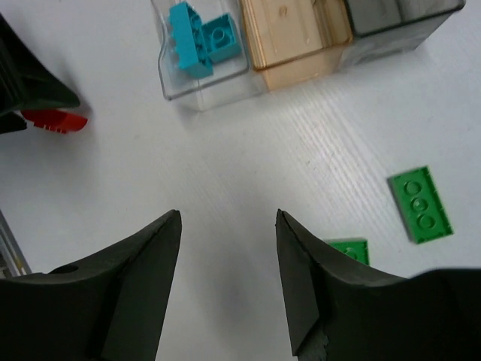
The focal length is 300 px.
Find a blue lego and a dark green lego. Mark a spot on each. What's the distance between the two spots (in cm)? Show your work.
Blue lego: at (219, 31), depth ≈ 28.2 cm
Dark green lego: at (415, 192), depth ≈ 26.3 cm
Gap in the image plane ≈ 23.5 cm
Depth gap = 28.2 - 26.3 = 1.9 cm
Total distance = √(gap in the image plane² + depth gap²) = √(23.5² + 1.9²) = 23.6 cm
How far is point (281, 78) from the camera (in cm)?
26.6
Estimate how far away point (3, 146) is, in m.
0.364
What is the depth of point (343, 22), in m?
0.229
